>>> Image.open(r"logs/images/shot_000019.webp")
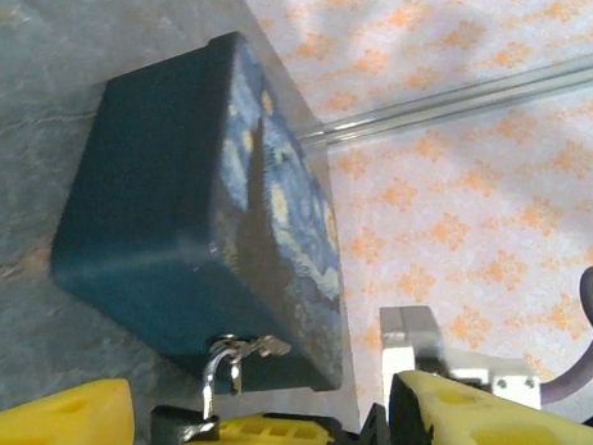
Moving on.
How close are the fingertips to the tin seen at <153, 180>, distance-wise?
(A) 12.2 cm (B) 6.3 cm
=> A
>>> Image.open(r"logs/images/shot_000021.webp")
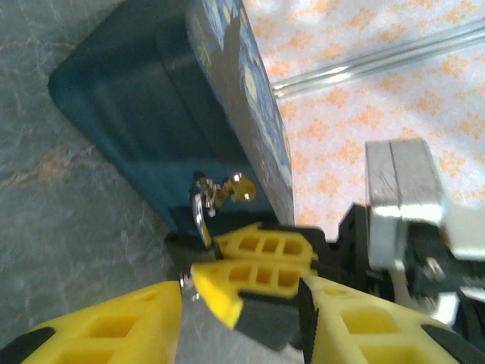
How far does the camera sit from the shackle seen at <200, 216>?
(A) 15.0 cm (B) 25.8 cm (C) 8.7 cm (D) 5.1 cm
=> A
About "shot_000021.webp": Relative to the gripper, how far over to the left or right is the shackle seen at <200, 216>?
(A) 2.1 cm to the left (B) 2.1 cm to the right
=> A
